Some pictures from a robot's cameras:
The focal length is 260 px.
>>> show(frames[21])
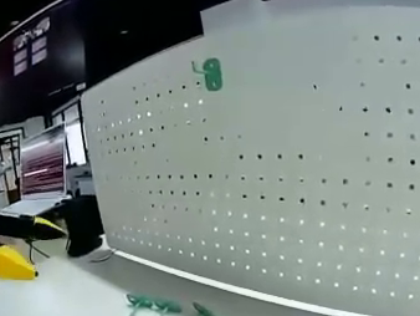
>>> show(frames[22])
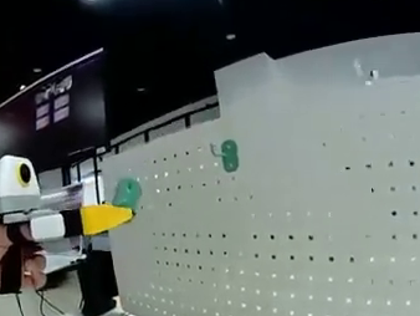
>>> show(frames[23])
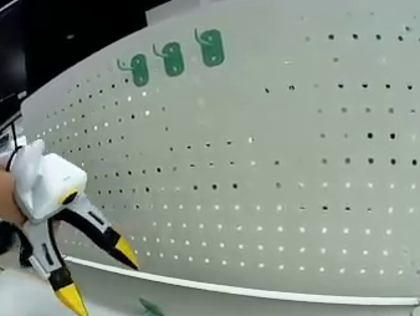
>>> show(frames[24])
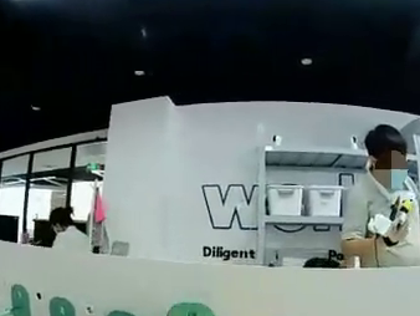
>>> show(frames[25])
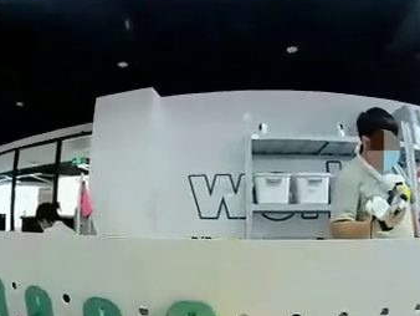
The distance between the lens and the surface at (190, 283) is 11.5 cm.
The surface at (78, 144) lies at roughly 349.7 cm from the camera.
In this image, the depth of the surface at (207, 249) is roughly 11.8 cm.
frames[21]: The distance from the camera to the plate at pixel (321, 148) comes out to 27.3 cm.
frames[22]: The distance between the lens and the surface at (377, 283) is 23.2 cm.
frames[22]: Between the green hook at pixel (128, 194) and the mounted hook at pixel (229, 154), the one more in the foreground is the green hook.
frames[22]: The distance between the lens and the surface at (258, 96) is 295.8 cm.
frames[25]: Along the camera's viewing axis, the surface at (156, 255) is 12.0 cm out.
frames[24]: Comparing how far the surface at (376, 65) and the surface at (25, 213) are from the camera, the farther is the surface at (25, 213).
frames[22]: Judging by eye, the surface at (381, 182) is 24.4 cm from the camera.
